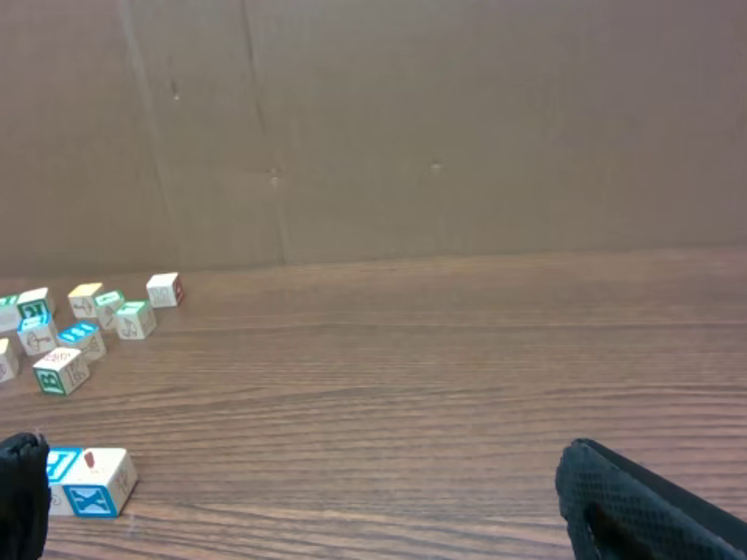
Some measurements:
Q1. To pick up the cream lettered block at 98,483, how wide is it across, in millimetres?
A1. About 45 mm

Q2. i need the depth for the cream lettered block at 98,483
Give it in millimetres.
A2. About 311 mm

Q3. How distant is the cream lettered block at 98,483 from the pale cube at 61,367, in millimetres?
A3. About 165 mm

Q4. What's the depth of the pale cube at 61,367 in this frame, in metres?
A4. About 0.440 m

